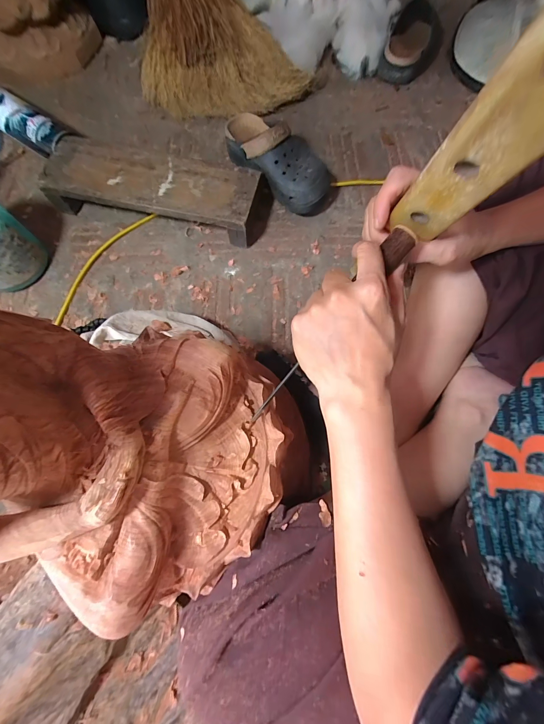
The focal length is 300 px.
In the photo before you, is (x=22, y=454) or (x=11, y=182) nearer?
(x=22, y=454)

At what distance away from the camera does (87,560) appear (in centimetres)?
19.7

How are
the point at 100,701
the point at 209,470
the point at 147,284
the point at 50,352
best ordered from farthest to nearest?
1. the point at 147,284
2. the point at 100,701
3. the point at 209,470
4. the point at 50,352

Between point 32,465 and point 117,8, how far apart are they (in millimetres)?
897

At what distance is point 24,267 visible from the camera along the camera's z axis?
434mm

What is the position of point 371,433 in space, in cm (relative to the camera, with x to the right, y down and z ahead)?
(6.9, 5.0, 20.6)

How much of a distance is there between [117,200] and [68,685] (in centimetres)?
56.3

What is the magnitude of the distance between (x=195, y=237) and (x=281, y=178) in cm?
16.8

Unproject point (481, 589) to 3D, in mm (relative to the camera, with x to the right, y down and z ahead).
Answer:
(168, 183, 238)

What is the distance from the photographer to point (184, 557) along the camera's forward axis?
0.749 feet

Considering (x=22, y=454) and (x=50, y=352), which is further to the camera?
(x=50, y=352)

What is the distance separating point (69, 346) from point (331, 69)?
2.429ft

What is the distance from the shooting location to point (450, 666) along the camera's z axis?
0.166m

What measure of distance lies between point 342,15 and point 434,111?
252 mm

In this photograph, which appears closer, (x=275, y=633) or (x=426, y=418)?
(x=275, y=633)

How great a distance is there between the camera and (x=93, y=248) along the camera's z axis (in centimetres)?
48.9

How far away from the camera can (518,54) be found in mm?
111

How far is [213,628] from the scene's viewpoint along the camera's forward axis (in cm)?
21.5

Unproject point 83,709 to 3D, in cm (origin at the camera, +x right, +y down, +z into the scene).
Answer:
(-17.9, 33.1, 28.2)

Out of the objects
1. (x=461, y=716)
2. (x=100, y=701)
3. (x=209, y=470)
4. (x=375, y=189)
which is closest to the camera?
(x=461, y=716)

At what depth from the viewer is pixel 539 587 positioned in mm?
227

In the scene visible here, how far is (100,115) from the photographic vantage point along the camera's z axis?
1.906 feet

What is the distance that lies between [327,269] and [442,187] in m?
0.305
